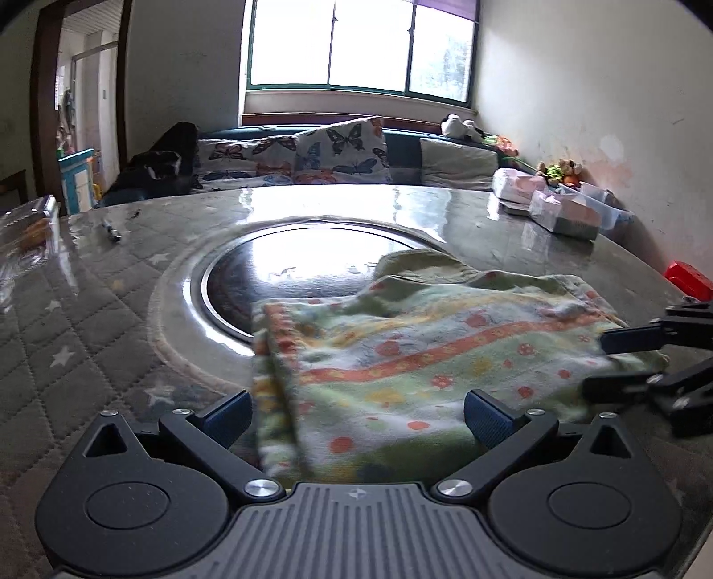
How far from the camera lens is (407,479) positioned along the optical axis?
124 millimetres

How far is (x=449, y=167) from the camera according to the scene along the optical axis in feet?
6.544

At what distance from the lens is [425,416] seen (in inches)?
5.85

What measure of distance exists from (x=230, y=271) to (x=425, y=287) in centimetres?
18.2

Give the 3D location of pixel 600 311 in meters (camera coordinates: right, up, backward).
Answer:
(0.230, 0.001, -0.256)

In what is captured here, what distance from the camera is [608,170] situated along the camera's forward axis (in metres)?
1.471

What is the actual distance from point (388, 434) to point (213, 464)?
0.277 feet

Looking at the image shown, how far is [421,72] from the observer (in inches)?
95.64

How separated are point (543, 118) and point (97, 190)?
182.44 inches

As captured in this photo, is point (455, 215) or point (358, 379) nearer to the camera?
point (358, 379)

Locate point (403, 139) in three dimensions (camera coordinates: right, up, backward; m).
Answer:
(0.291, 1.133, -1.950)

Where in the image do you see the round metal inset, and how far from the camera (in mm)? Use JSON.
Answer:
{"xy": [285, 267], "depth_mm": 313}

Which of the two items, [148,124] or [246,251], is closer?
[246,251]

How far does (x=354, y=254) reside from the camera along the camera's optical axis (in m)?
0.348

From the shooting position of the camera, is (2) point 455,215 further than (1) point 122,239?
Yes

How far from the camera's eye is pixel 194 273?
0.291m

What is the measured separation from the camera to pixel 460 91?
2.594m

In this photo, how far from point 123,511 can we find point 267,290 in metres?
0.241

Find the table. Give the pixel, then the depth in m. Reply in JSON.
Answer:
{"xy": [89, 285], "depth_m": 0.256}
